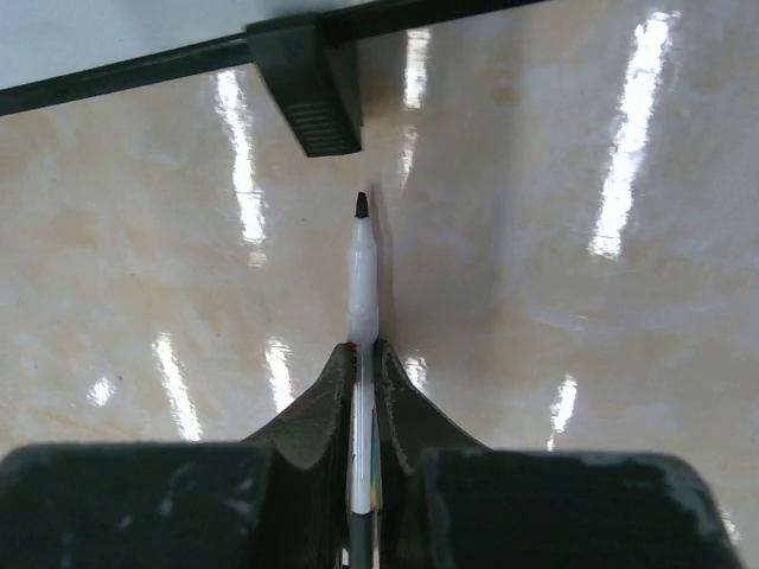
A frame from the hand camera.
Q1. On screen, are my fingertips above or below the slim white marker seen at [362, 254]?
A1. below

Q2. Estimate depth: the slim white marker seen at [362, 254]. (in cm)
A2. approx. 13.1 centimetres

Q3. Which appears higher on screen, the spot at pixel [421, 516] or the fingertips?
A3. the fingertips

